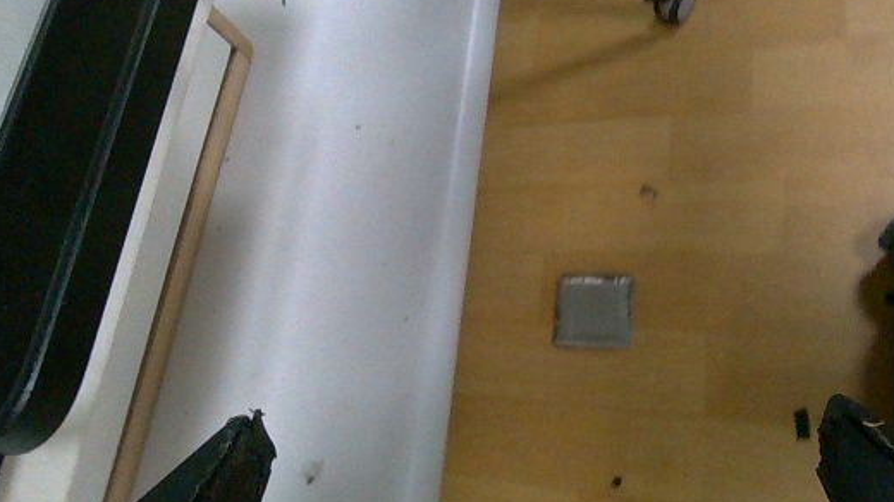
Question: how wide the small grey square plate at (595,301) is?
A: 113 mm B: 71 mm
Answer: A

